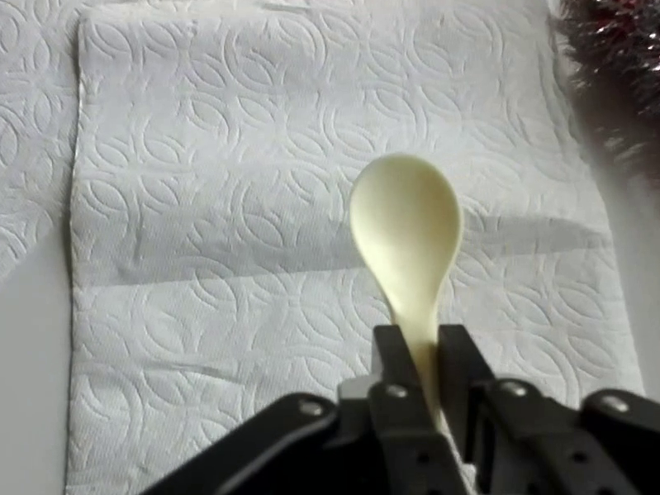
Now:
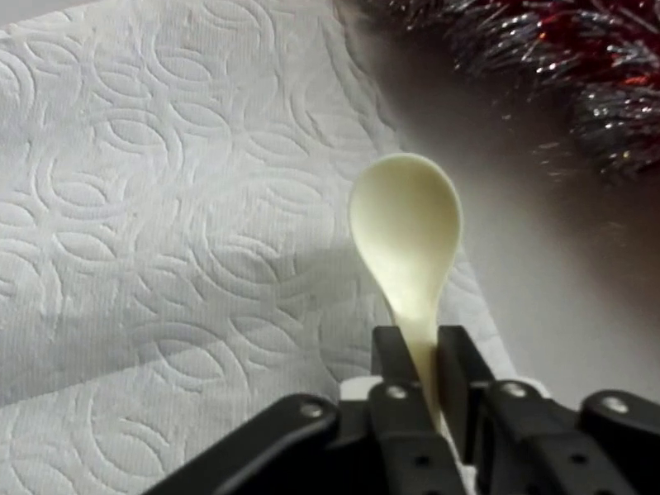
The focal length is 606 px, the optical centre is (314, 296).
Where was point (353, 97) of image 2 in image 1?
[552, 110]
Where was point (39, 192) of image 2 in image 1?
[326, 132]
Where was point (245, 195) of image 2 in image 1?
[467, 167]
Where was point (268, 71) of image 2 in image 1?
[493, 76]
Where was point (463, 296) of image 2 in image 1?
[604, 270]
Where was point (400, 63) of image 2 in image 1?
[590, 91]
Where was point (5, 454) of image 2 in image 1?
[298, 302]
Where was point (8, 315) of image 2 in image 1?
[303, 214]
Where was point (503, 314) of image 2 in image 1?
[628, 288]
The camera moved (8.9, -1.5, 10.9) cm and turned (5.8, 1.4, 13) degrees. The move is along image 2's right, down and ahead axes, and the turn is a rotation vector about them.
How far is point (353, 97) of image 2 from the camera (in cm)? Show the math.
Same point in image 1: (552, 110)
Lens distortion: small
With the camera's turn undone = (552, 110) rotated by (-5.8, -1.4, -13) degrees = (489, 131)
Disparity in x = 489 - 353 = 136 px
Pixels from centre = 489 - 314 = 175 px
Depth = (focal length * move right - pixels from centre * move ahead) / disparity = (606 * 8.9 - 175 * 10.9) / 136 = (5393.4 - 1907.5) / 136 = 3485.9 / 136 = 25.6 cm
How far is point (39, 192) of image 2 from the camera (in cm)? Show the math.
Same point in image 1: (326, 132)
Lens distortion: small
With the camera's turn undone = (326, 132) rotated by (-5.8, -1.4, -13) degrees = (282, 199)
Disparity in x = 282 - 39 = 243 px
Pixels from centre = 282 - 314 = -32 px
Depth = (focal length * move right - pixels from centre * move ahead) / disparity = (606 * 8.9 - (-32) * 10.9) / 243 = (5393.4 - (-348.8)) / 243 = 5742.2 / 243 = 23.6 cm
